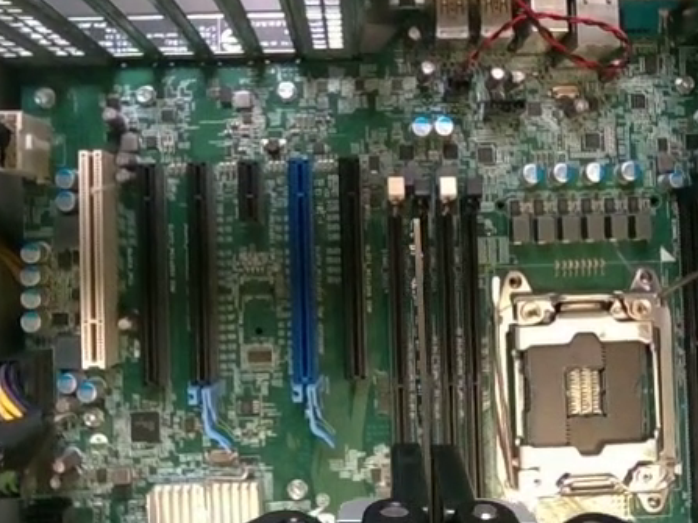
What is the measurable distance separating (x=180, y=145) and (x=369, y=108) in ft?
0.263

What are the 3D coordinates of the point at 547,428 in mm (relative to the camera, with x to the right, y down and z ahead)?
(82, 69, 254)

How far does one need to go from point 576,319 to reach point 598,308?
10 millimetres

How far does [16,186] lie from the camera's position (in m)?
0.254

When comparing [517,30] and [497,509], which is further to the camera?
[517,30]

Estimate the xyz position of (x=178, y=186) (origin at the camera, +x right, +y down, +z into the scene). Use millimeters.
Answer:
(-70, -31, 257)

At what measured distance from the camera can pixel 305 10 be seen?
0.203 metres

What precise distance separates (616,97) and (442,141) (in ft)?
0.253

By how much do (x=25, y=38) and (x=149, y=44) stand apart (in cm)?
4.2

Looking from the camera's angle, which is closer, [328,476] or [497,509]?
[497,509]

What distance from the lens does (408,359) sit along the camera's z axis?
0.834ft

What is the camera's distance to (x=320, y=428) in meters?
0.250

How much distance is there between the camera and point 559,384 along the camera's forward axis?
25.3 cm

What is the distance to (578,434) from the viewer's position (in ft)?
0.831

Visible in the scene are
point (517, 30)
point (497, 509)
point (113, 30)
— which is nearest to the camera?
point (497, 509)

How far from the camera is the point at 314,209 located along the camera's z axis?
254mm

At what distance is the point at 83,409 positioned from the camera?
25.8cm

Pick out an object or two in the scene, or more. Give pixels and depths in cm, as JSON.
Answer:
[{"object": "socket", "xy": [586, 387], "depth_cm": 25.4}, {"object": "ram", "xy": [420, 334], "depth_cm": 25.3}]
